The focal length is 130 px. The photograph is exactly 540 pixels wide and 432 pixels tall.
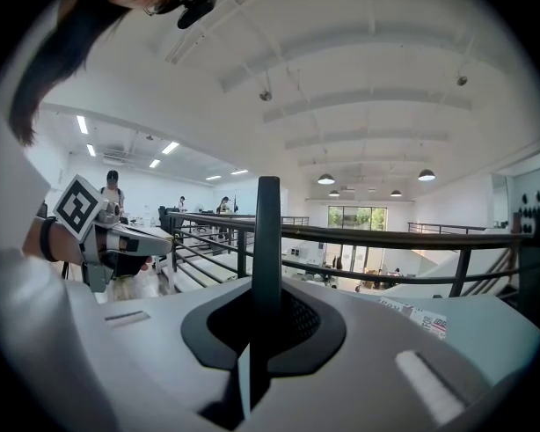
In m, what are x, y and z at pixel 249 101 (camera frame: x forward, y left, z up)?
(2.308, 0.452, 2.508)

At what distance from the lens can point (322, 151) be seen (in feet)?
12.742

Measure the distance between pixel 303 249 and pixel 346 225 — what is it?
2.349 meters

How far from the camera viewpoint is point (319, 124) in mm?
2848

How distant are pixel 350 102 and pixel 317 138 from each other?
1.532 meters

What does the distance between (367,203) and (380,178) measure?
47.62 inches

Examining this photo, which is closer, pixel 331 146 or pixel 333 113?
pixel 333 113

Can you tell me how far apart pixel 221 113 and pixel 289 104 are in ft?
4.962

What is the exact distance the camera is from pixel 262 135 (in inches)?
121.96

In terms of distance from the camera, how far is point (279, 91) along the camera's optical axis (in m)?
2.030

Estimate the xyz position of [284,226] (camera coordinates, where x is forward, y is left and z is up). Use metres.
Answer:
(0.749, -0.083, -0.060)

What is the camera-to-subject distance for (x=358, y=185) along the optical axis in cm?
487.0

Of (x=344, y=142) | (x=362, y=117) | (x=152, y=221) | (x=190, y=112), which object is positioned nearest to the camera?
(x=190, y=112)

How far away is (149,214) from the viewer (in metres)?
4.182

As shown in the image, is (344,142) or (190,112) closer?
(190,112)

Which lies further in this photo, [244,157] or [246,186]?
[246,186]

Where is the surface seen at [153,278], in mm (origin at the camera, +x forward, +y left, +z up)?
(1445, 1687, -926)

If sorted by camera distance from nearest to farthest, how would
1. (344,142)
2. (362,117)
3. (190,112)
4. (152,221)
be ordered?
1. (190,112)
2. (362,117)
3. (344,142)
4. (152,221)

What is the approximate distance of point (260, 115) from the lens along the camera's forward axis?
2856 millimetres

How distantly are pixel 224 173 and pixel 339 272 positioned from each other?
18.311ft

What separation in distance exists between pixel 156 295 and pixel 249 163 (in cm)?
299.5

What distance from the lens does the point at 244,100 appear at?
7.438ft

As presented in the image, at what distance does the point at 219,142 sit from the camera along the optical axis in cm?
218.7
